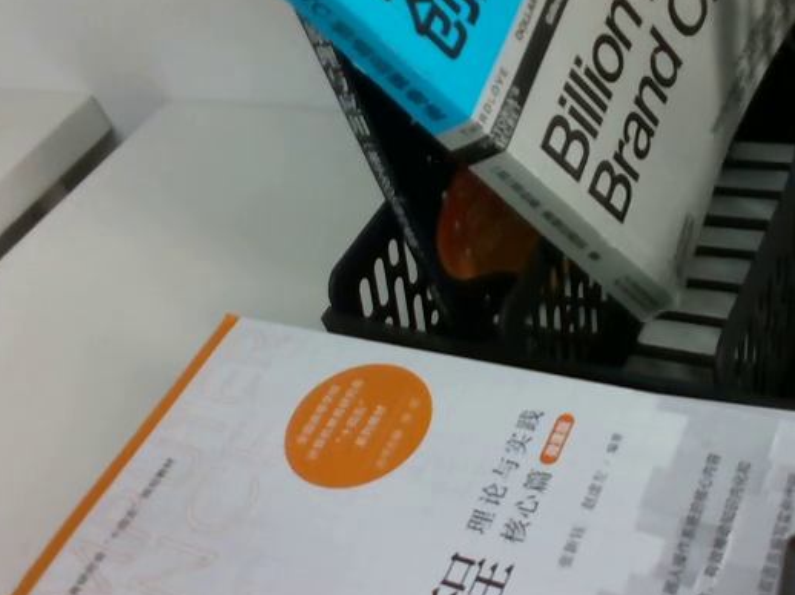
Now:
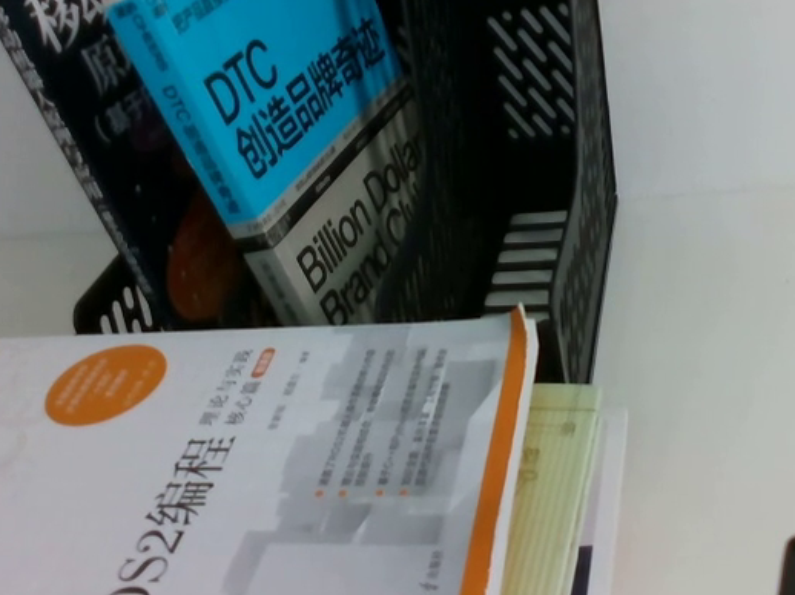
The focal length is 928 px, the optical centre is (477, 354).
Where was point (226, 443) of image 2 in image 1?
[500, 575]
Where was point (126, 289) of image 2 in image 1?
[392, 242]
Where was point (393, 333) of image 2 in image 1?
[749, 428]
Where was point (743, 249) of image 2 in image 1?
out of view
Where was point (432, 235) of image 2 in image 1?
out of view
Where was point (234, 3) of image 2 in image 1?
out of view
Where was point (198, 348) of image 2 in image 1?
[473, 392]
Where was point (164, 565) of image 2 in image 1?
out of view
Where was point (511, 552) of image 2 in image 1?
out of view
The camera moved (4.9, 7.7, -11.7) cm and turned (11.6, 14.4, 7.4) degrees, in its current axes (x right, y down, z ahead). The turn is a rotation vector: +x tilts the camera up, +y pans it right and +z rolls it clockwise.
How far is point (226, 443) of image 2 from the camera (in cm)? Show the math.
Match in image 1: (500, 575)
Lens distortion: small
With the camera's turn undone = (500, 575) rotated by (-11.6, -14.4, -7.4) degrees = (300, 805)
Parallax in y = 805 - 443 = 362 px
Pixels from centre = 805 - 354 = 451 px
Depth = (focal length * move down - pixels from centre * move ahead) / parallax = (928 * 7.7 - 451 * (-11.7)) / 362 = (7145.6 - (-5276.7)) / 362 = 12422.3 / 362 = 34.3 cm
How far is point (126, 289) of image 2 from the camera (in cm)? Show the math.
Match in image 1: (392, 242)
Lens distortion: small
With the camera's turn undone = (392, 242) rotated by (-11.6, -14.4, -7.4) degrees = (144, 458)
Parallax in y = 458 - 289 = 169 px
Pixels from centre = 458 - 354 = 104 px
Depth = (focal length * move down - pixels from centre * move ahead) / parallax = (928 * 7.7 - 104 * (-11.7)) / 169 = (7145.6 - (-1216.8)) / 169 = 8362.4 / 169 = 49.5 cm
